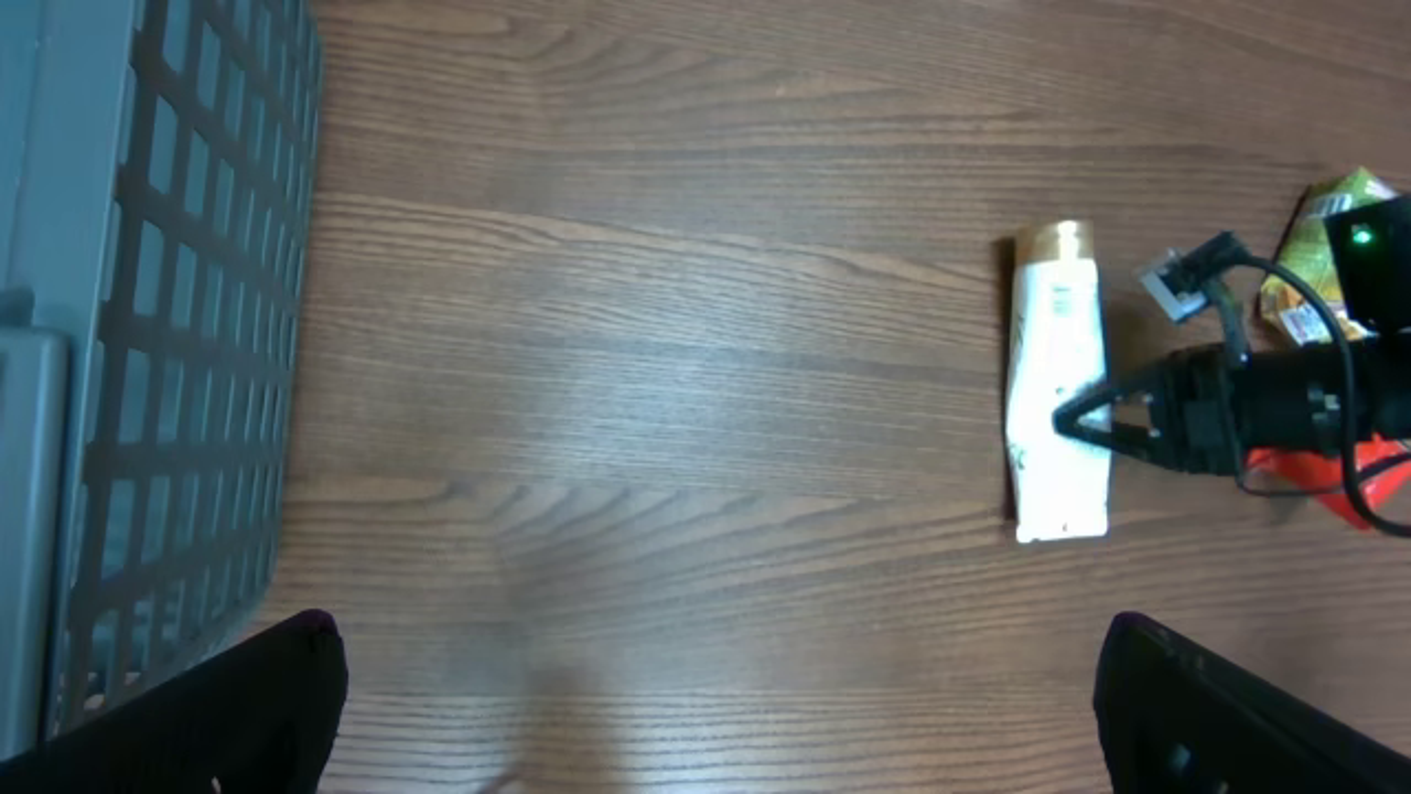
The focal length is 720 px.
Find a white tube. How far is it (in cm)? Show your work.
Location: (1061, 466)
Edges: (1045, 227), (1063, 539)
Size in the image = √((1063 - 1045)² + (539 - 227)²) = 313 px
True size ≈ 20.8 cm
Distance from the camera = focal length · true size / size in the image = 720 · 20.8 / 313 = 47.8 cm
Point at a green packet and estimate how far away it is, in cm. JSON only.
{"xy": [1339, 188], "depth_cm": 53.8}
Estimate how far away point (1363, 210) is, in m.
0.35
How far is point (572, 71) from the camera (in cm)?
44.6
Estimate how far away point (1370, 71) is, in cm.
58.8
